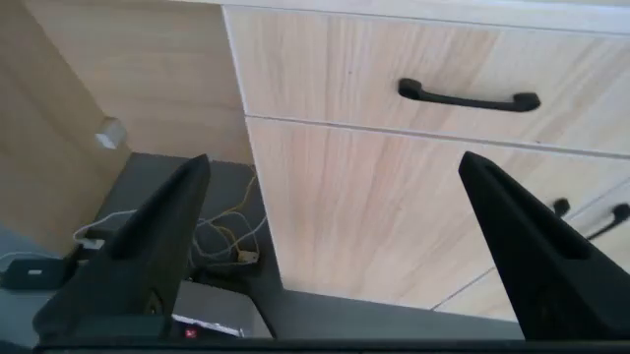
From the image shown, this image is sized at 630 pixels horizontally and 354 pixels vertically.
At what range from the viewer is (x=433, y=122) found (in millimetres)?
357

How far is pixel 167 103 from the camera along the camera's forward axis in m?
1.13

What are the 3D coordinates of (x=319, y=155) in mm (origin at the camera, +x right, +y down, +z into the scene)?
(9, -29, 432)

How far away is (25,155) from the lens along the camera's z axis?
3.037 feet

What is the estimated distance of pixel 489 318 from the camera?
3.579 feet

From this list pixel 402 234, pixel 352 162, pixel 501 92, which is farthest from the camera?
pixel 402 234

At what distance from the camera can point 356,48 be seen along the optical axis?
0.950 feet

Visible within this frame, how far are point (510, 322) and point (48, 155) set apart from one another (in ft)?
5.23

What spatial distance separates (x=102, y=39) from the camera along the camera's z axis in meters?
0.94

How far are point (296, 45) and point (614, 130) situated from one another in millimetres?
351

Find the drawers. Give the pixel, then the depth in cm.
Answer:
(413, 147), 39.9 cm

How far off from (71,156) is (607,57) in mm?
1345

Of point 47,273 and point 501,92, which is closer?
point 501,92

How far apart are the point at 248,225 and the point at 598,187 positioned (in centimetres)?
105.0

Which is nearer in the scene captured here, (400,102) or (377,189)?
(400,102)

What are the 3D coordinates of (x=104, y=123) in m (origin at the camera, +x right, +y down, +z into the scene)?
(-0.787, -0.206, 1.216)

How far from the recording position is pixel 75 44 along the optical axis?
96.7 cm

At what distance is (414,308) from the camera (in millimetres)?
1109
